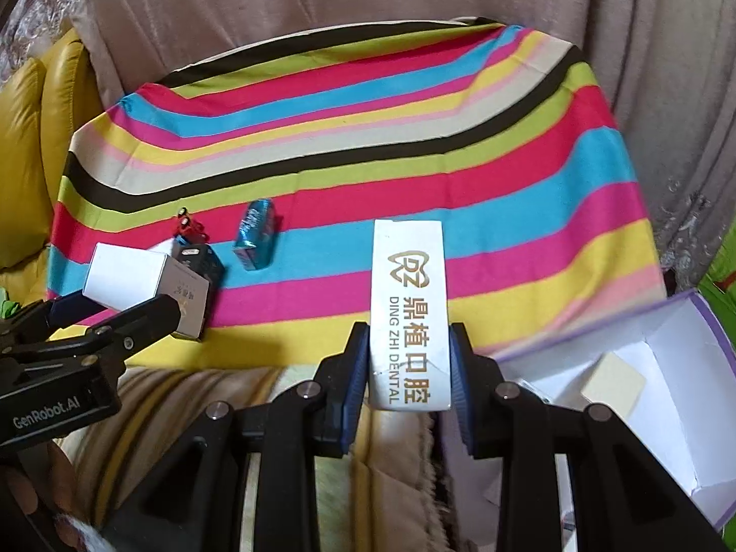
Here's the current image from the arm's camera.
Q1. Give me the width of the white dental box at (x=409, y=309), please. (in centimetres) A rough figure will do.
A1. 3 centimetres

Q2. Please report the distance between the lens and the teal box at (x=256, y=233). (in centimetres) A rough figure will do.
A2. 26 centimetres

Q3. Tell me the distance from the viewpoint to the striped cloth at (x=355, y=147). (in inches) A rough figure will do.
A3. 16 inches

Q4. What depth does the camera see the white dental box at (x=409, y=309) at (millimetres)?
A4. 115 millimetres

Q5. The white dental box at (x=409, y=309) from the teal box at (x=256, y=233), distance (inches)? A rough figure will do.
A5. 8 inches

